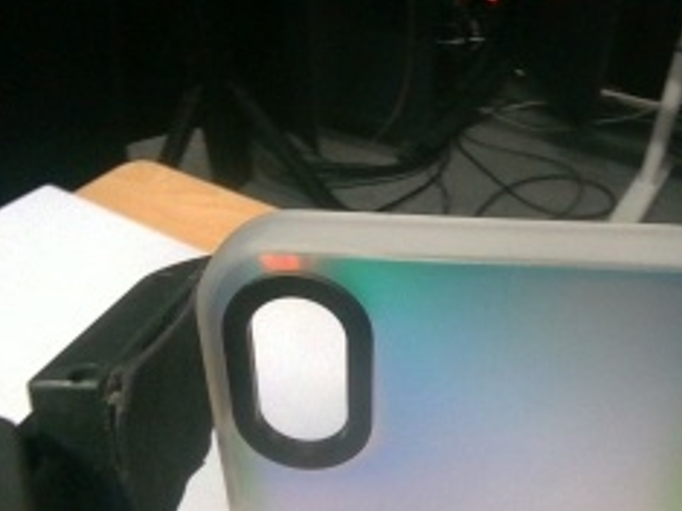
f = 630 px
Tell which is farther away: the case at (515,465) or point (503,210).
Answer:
point (503,210)
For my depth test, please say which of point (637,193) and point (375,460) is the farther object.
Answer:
point (637,193)
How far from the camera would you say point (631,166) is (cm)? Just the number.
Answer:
172
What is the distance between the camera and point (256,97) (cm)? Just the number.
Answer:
160
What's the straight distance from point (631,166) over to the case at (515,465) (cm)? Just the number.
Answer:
185
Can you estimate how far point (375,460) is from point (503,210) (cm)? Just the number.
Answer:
158
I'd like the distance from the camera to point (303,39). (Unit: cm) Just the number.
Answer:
144
